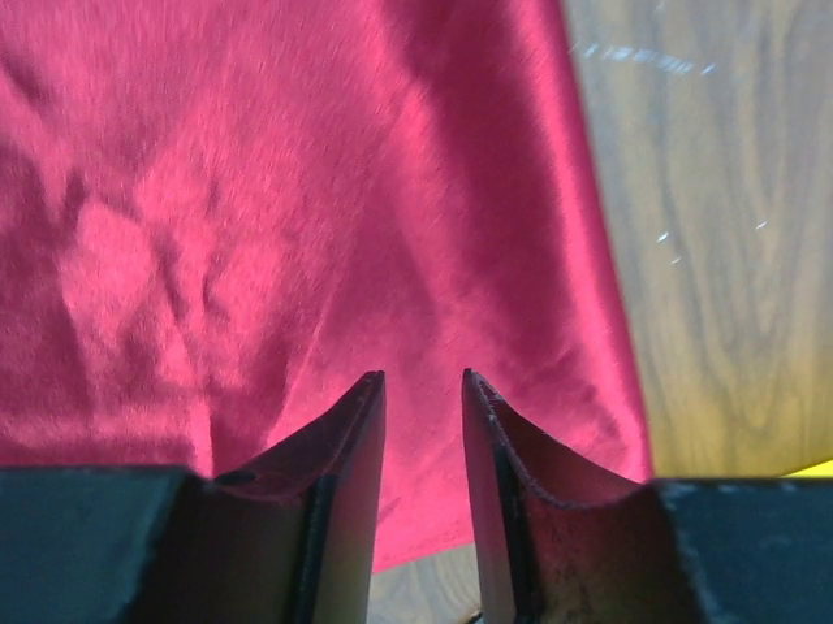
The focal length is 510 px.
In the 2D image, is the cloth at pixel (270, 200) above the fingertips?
yes
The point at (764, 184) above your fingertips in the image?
yes
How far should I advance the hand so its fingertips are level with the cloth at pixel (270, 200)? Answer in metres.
approximately 0.037 metres
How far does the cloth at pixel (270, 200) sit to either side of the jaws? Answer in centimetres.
left by 4.3 centimetres
